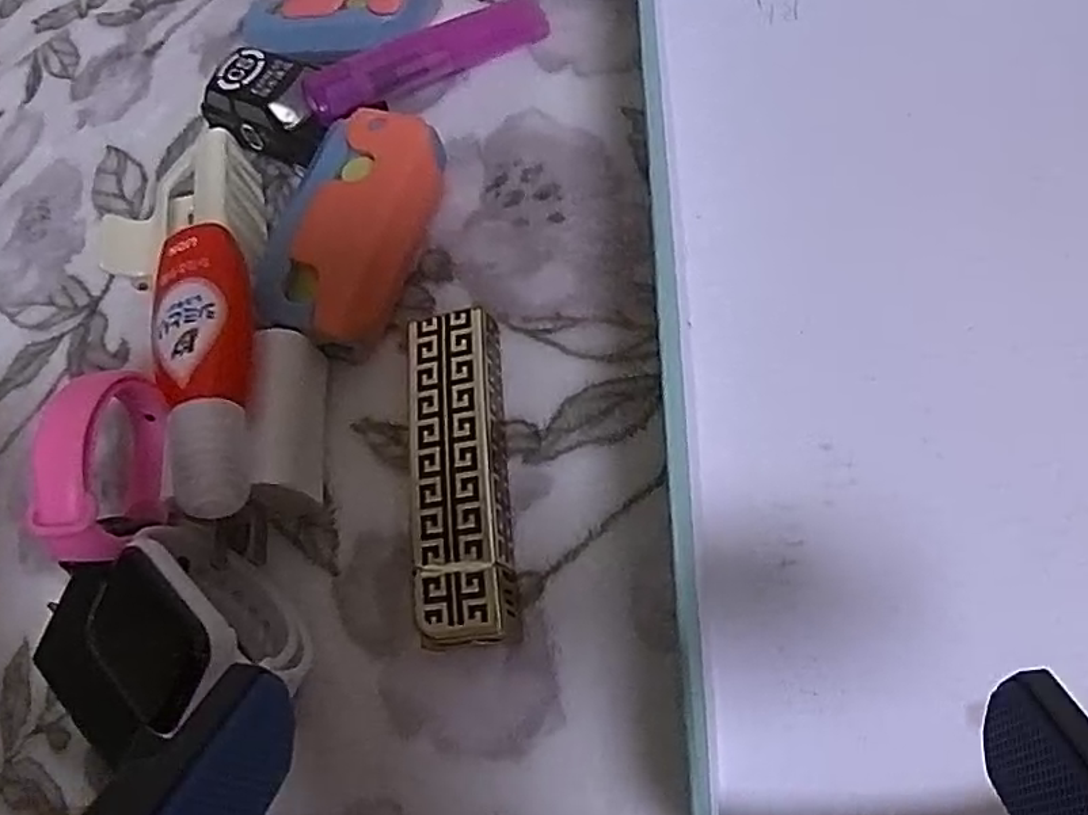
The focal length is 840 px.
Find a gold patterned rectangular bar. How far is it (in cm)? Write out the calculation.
Pixel: (455, 373)
Edge pixels: (410, 480), (506, 473)
Size in pixels = √((506 − 410)² + (480 − 473)²) = 96 px
Actual size ≈ 2.3 cm
Distance = focal length × actual size / size in pixels = 840 × 2.3 / 96 = 20.1 cm
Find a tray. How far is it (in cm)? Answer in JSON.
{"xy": [1073, 336], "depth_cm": 18.8}
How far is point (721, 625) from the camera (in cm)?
17.9
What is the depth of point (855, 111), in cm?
22.0
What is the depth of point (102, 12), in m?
0.319
